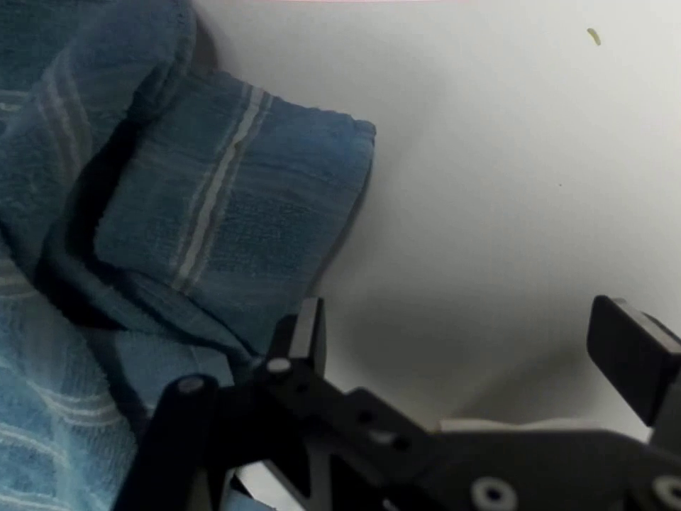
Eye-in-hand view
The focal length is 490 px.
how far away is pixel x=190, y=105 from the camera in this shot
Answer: 21.4 centimetres, roughly.
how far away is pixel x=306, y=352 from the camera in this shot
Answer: 12.2 centimetres, roughly.
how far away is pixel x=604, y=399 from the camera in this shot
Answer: 29.9 centimetres, roughly.
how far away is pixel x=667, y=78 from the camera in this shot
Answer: 24.6 centimetres, roughly.
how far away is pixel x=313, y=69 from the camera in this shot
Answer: 23.8 centimetres, roughly.
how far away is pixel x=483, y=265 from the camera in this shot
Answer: 27.0 centimetres, roughly.
